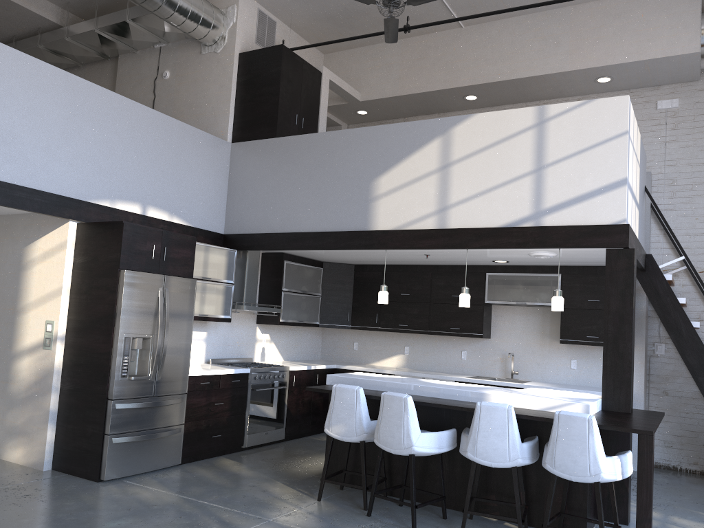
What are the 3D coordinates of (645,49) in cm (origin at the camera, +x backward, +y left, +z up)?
(-688, -331, 253)

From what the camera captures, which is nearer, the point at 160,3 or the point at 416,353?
the point at 160,3

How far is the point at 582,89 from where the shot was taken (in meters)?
7.77

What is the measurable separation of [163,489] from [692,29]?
7.07 metres

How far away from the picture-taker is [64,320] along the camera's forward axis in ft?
17.8

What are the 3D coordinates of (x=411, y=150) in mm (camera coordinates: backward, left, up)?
(-6079, -593, 1229)

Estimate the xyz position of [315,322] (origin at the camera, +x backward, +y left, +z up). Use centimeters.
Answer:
(-829, 49, -67)

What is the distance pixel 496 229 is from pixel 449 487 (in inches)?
89.2

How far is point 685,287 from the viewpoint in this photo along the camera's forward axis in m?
7.16

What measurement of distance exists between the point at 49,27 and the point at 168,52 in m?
1.81

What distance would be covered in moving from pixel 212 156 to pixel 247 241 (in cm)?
107

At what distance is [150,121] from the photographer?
622 cm

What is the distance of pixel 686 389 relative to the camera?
704cm

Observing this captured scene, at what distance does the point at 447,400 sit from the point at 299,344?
13.1ft

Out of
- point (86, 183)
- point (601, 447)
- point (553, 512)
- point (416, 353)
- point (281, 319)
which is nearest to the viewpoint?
point (601, 447)

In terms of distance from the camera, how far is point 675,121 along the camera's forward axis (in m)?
7.40

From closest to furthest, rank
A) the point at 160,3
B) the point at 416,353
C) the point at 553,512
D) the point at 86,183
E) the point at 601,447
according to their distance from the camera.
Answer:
the point at 601,447 < the point at 553,512 < the point at 86,183 < the point at 160,3 < the point at 416,353

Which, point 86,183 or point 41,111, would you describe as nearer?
point 41,111

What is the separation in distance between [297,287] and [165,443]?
2904 millimetres

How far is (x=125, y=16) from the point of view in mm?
7446

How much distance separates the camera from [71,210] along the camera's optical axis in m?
5.43

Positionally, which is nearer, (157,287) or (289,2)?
(157,287)

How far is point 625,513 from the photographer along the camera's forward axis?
479cm
